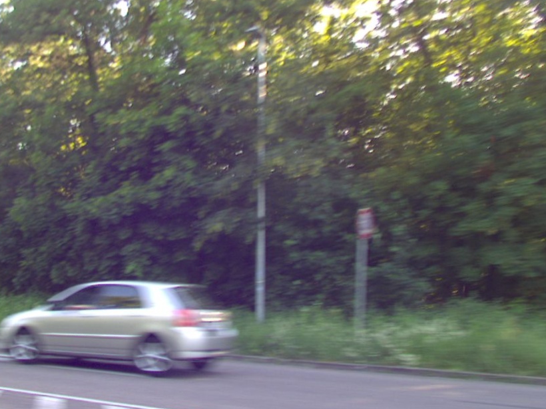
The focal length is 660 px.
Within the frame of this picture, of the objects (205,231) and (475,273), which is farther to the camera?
(205,231)

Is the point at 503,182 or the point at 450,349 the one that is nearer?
the point at 450,349

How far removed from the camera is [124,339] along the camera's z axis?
989 centimetres

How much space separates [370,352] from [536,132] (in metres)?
8.31

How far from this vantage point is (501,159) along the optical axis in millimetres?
18820

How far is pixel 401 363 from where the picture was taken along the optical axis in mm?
12656

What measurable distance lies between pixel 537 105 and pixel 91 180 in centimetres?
1293

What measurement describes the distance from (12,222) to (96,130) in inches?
200

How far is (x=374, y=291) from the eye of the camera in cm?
1937

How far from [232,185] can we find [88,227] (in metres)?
5.59

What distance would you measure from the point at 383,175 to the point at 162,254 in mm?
7278

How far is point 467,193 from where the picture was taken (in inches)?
780

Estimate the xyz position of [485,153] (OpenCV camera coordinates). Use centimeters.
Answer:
(538, -124, 1883)

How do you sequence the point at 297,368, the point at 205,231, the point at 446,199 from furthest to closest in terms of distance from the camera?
the point at 205,231
the point at 446,199
the point at 297,368

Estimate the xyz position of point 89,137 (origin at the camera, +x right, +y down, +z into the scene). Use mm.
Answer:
(-8183, -2961, 29082)

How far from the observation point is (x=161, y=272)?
21145mm

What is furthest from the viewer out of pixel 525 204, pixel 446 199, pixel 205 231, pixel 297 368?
pixel 205 231

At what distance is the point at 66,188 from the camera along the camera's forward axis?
22.5m

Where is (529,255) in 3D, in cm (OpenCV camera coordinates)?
(640, 131, 1850)

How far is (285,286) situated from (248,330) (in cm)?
1070

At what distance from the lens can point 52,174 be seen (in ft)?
74.5

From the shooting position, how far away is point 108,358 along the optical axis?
996 centimetres
